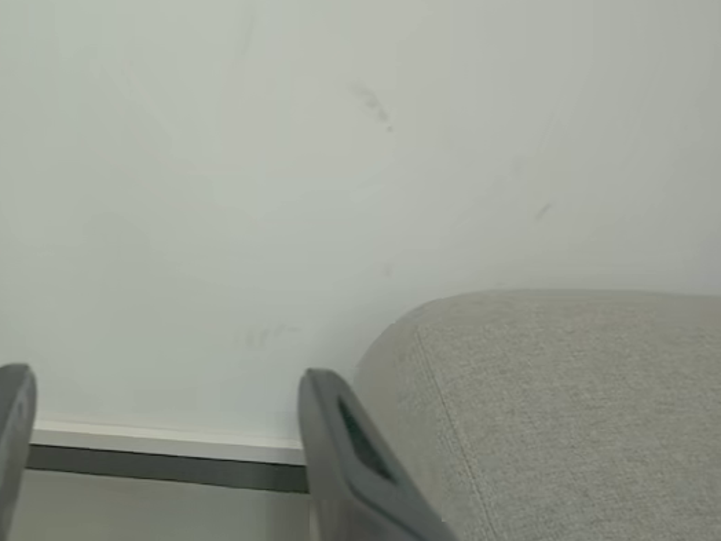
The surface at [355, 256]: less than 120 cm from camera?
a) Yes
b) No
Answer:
a
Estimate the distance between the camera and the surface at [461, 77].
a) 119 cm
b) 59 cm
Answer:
b
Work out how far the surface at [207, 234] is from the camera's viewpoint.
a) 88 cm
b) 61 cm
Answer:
b
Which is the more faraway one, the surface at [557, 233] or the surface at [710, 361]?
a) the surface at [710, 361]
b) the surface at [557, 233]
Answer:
b
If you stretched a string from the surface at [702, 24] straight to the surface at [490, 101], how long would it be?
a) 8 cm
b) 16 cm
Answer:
b
